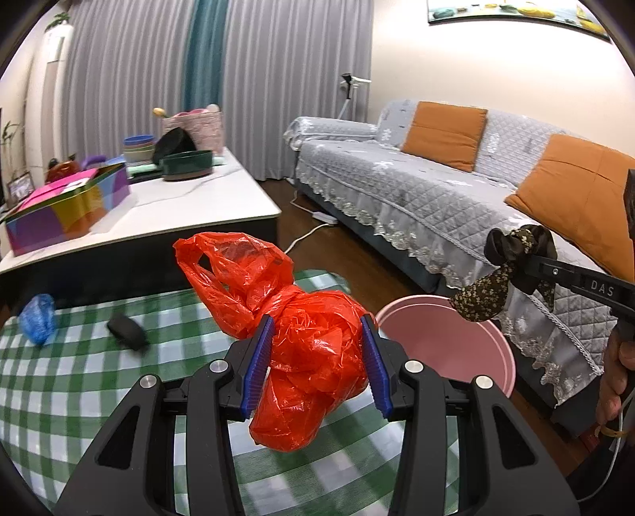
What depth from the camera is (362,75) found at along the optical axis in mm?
1907

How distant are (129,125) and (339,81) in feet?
6.325

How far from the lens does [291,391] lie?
0.323ft

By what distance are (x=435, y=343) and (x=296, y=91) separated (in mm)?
2212

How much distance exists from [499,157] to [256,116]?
73.00 inches

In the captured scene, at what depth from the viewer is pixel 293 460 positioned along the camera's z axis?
0.151 meters

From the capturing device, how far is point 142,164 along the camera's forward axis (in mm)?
574

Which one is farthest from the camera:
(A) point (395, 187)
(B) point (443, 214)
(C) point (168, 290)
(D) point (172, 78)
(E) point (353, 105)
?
(E) point (353, 105)

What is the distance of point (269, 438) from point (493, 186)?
43.89 inches

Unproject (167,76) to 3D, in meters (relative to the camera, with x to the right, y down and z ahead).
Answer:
(-1.206, -1.470, 1.260)

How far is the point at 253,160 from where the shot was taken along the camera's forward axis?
2.014m

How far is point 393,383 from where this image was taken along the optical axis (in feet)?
0.226

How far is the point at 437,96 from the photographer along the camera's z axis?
4.229 feet

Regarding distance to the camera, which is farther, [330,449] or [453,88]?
[453,88]

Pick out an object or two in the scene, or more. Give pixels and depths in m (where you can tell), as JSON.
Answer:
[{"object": "red plastic bag", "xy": [302, 349], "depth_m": 0.099}, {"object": "green-and-white checked cloth", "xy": [99, 381]}]

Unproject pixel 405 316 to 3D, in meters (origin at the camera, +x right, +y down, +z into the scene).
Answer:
(0.156, 0.102, 0.406)

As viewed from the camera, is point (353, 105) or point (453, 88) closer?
point (453, 88)

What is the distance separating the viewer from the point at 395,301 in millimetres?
387
